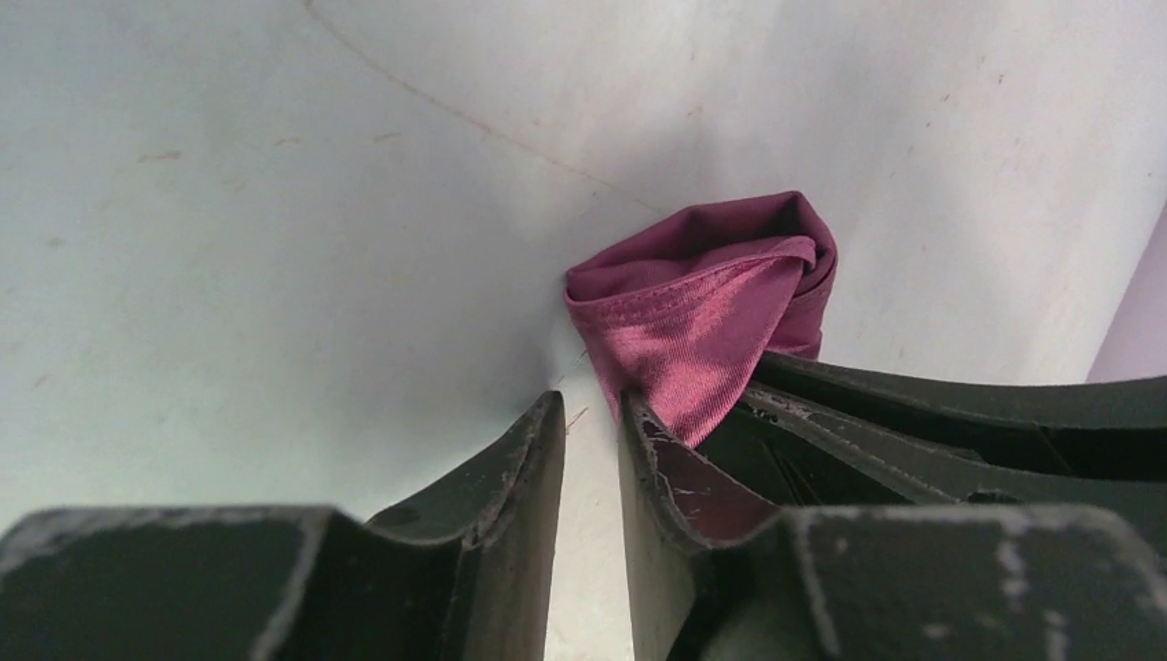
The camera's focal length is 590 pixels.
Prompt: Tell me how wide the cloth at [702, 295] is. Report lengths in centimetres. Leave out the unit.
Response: 4.8

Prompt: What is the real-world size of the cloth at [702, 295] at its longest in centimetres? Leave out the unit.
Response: 7.1

